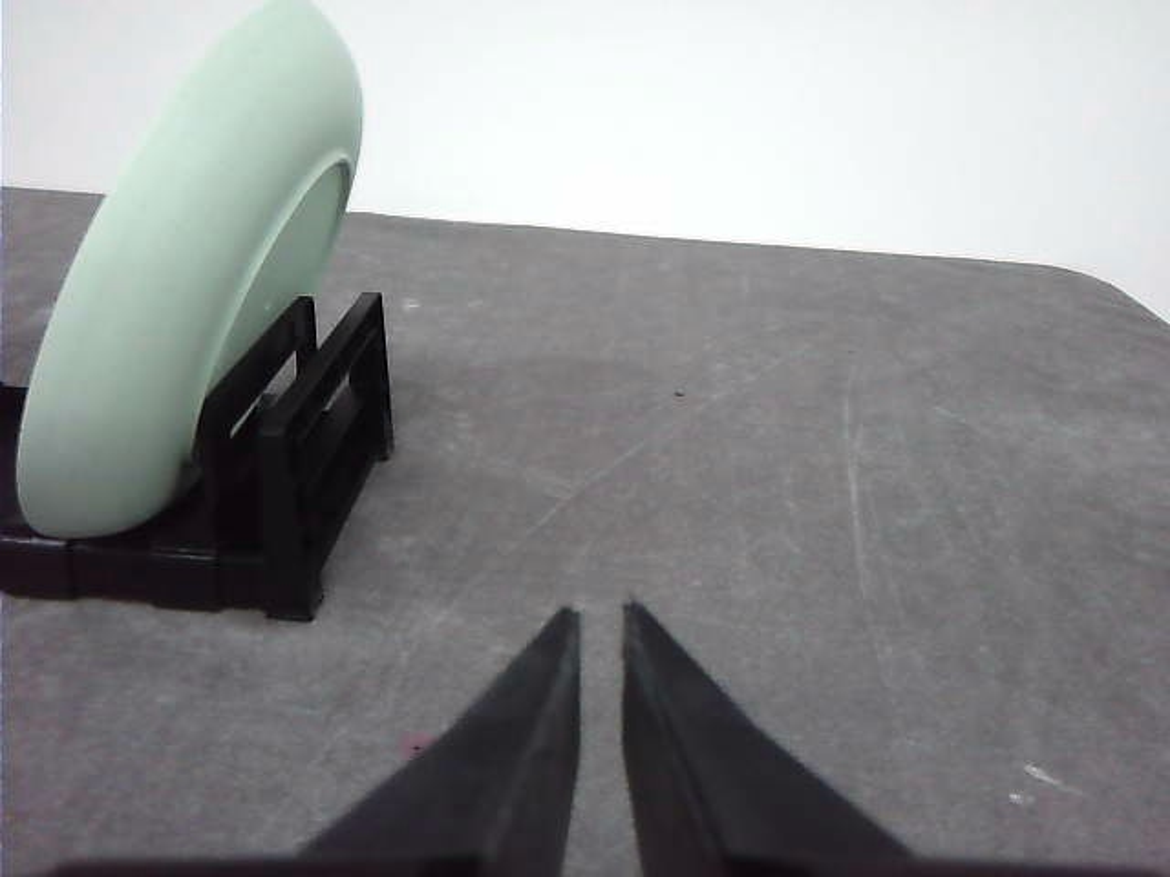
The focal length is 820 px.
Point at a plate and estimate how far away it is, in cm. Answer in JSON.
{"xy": [212, 229], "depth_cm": 21.8}
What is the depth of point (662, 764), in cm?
8.6
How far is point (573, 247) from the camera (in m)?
0.666
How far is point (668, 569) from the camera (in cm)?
33.2
